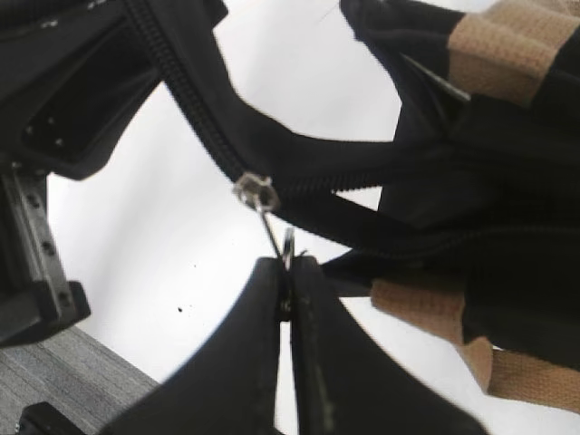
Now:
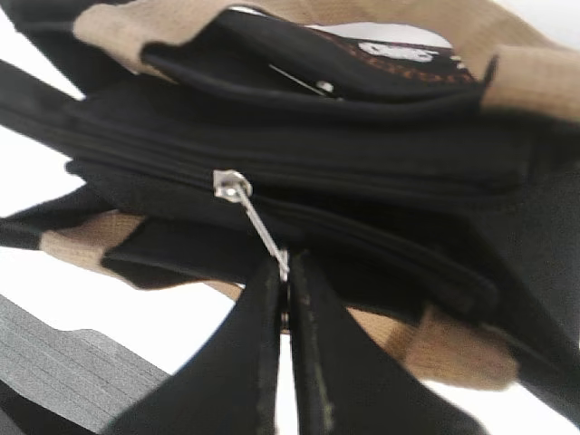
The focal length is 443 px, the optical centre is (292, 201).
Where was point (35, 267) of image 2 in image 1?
[174, 313]
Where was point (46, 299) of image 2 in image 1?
[183, 349]
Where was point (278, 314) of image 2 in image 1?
on the gripper
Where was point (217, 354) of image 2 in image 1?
on the gripper
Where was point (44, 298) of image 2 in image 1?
[181, 348]
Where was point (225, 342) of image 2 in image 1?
on the gripper
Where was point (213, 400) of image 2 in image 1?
on the gripper
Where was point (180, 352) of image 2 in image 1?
hidden
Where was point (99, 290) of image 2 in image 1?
hidden
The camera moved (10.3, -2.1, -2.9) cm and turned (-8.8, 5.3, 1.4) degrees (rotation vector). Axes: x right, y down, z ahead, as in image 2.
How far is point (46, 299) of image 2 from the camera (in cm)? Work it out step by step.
Same point in image 1: (183, 349)
Lens distortion: small
Without the rotation = (183, 349) rotated by (8.8, -5.3, -1.4) degrees = (146, 282)
Disparity in x = 146 - 46 = 100 px
Pixels from centre = 146 - 292 = -146 px
Depth = (focal length * move right - pixels from centre * move ahead) / disparity = (443 * 10.3 - (-146) * (-2.9)) / 100 = (4562.9 - 423.4) / 100 = 4139.5 / 100 = 41.4 cm
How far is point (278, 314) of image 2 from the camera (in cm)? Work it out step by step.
Same point in image 1: it moves with the camera, so can't triangulate
Depth ≈ 9.6 cm
